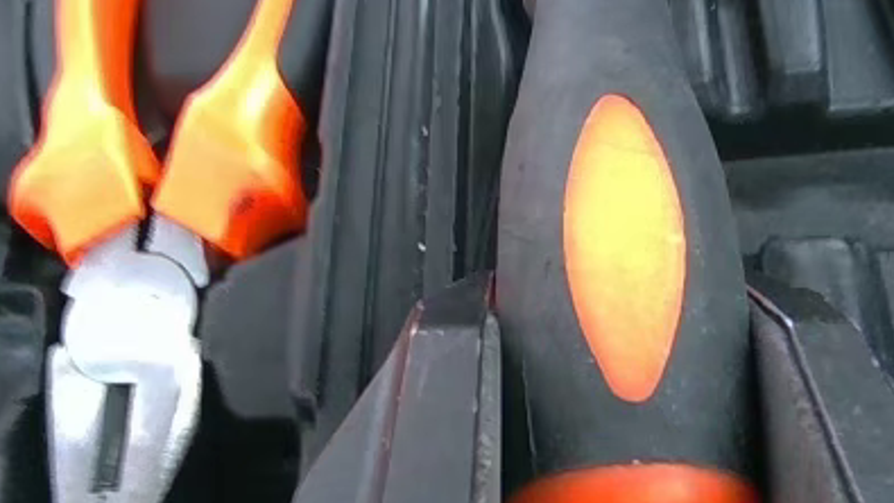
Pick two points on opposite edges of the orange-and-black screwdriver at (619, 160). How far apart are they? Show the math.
Physical span ≈ 2.1 cm
Endpoints: (502, 165), (715, 156)
Span in the image = √((715 − 502)² + (165 − 156)²) = 213 px
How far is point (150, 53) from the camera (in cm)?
14.3
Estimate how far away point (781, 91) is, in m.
0.127
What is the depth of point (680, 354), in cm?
7.7
